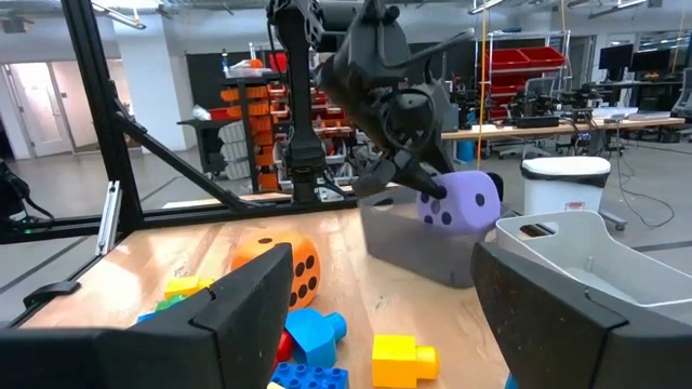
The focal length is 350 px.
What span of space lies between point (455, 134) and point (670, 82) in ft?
12.429

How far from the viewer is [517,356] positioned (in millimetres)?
82

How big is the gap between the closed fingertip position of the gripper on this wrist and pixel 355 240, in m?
0.499

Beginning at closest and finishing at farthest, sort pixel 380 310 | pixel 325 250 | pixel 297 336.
pixel 297 336 < pixel 380 310 < pixel 325 250

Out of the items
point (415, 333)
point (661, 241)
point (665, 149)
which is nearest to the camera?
point (415, 333)

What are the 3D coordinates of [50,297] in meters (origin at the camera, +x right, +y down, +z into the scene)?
(-0.413, 0.139, 0.483)

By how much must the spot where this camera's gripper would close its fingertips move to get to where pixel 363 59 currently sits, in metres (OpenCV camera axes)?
(0.005, -0.148, 0.220)

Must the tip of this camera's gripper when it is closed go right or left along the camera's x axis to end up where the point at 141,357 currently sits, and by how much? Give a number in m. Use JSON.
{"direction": "left", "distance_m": 0.035}

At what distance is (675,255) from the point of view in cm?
208.6

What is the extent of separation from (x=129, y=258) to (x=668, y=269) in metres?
0.730

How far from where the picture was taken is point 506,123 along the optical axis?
2.486 meters

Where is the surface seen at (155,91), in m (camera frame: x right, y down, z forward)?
(-2.487, -1.375, 4.510)

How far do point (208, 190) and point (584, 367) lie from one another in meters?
0.753

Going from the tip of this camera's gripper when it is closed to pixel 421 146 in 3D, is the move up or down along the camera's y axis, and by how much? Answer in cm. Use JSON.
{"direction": "up", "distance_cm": 7.9}

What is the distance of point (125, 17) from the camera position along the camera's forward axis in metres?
4.213

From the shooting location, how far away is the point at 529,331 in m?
0.077

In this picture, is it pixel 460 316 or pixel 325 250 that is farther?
pixel 325 250

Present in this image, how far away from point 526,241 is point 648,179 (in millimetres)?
4120

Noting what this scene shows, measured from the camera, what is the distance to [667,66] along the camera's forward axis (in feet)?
14.319

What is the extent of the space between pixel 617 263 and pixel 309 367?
374 mm

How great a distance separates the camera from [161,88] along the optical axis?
14.768 ft

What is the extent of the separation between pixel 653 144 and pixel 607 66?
4.122 ft

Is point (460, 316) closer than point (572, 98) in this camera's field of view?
Yes

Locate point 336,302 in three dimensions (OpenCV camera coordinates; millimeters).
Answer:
(-13, 129, 434)

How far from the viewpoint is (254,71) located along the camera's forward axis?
242.7cm

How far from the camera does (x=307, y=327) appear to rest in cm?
34.0

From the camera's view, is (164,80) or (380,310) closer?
(380,310)
